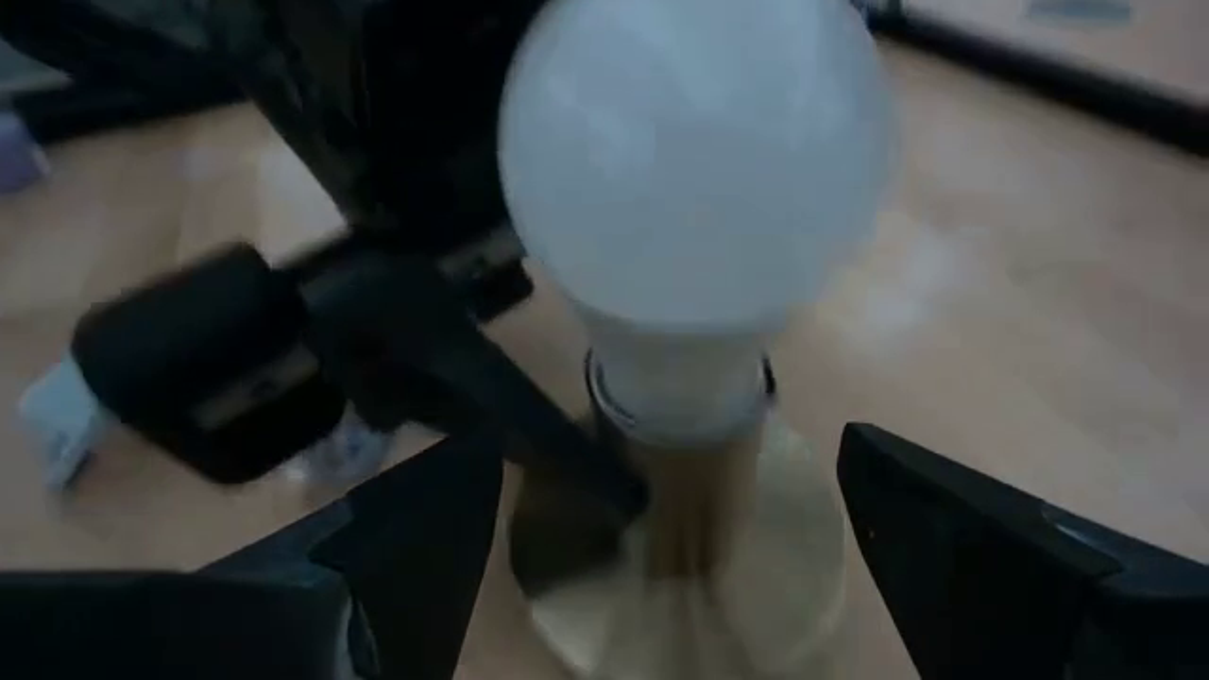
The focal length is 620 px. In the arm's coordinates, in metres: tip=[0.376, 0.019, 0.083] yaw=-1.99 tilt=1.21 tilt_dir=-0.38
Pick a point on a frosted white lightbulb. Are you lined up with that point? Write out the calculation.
Frosted white lightbulb: pixel (694, 116)
Going straight down, the gripper lands at: (679, 641)
Gap right in the image ≈ 0.006 m
Gap up in the image ≈ 0.011 m
Image right, in the arm's axes = (cos(yaw), sin(yaw)) = (cos(-1.99), sin(-1.99)) = (-0.407, -0.913)
Image up, in the arm's axes = (-sin(yaw), cos(yaw)) = (0.913, -0.407)
Move = gap right * image right + gap up * image up = 0.006 * (-0.407, -0.913) + 0.011 * (0.913, -0.407) = (0.008, -0.010) m
Target = tip + move = (0.376, 0.019) + (0.008, -0.010) = (0.384, 0.009) m
Distance to move = sqrt(0.008^2 + (-0.010)^2) = 0.013 m
Lined up (within 0.02 m)? 0.013 < 0.02, so yes
